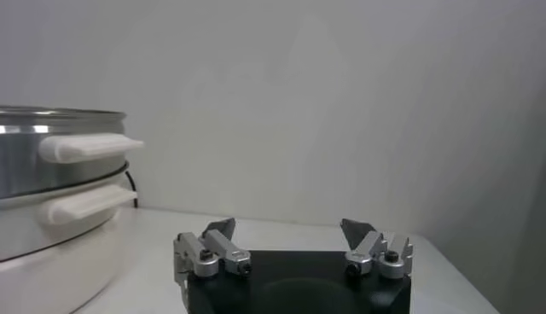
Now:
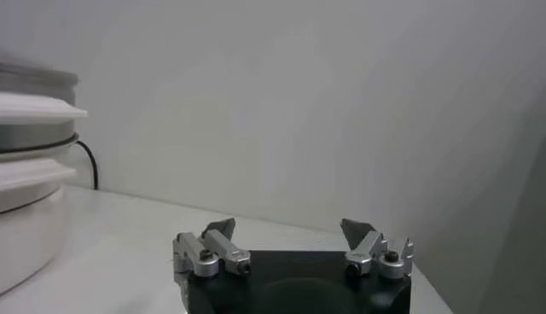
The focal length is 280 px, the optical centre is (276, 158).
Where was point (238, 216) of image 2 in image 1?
[268, 222]
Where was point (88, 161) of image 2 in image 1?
[127, 183]
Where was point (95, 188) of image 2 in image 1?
[136, 207]
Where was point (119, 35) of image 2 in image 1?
[147, 65]
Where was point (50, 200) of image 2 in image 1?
[113, 221]
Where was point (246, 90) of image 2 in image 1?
[267, 104]
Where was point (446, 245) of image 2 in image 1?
[471, 235]
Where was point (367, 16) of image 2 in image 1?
[375, 27]
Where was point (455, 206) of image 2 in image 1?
[477, 198]
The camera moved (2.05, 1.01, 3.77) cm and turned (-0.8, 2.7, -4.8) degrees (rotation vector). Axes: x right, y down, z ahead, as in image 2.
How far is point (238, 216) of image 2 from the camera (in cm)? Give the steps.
Same point in image 1: (268, 222)
Lens distortion: small
Corrected for the turn = (268, 222) rotated by (0.8, -2.7, 4.8) degrees = (250, 217)
Shift in x = 250 − 238 = 12 px
Pixels from centre = 250 − 276 = -26 px
Depth = (focal length × move right − pixels from centre × move ahead) / shift = (280 × 2.05 − (-26) × 3.77) / 12 = (574 − (-98.02)) / 12 = 672.02 / 12 = 56.0 cm
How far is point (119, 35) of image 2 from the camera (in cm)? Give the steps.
Same point in image 1: (147, 65)
Lens distortion: small
Corrected for the turn = (147, 65) rotated by (0.8, -2.7, 4.8) degrees = (139, 47)
Shift in x = 139 − 119 = 20 px
Pixels from centre = 139 − 276 = -137 px
Depth = (focal length × move right − pixels from centre × move ahead) / shift = (280 × 2.05 − (-137) × 3.77) / 20 = (574 − (-516.49)) / 20 = 1090.49 / 20 = 54.5 cm
